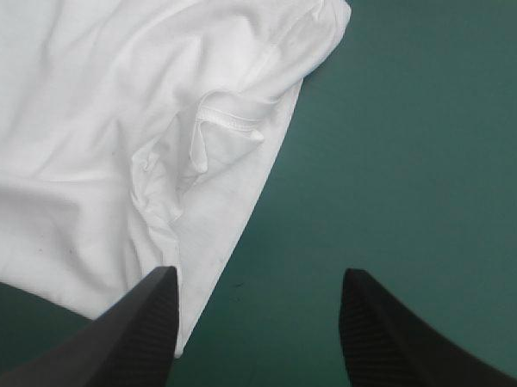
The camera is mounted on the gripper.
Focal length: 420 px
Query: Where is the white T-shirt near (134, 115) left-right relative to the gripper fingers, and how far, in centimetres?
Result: Left 8.3 cm.
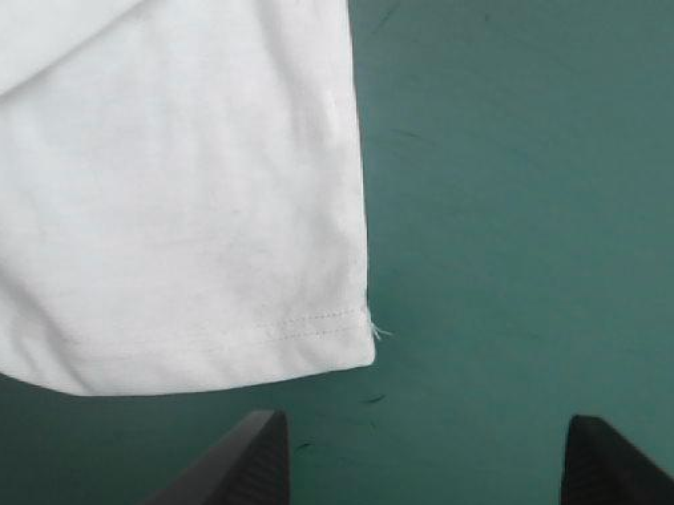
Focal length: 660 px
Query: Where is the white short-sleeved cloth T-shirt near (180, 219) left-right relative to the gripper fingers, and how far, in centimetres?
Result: Left 8.4 cm.
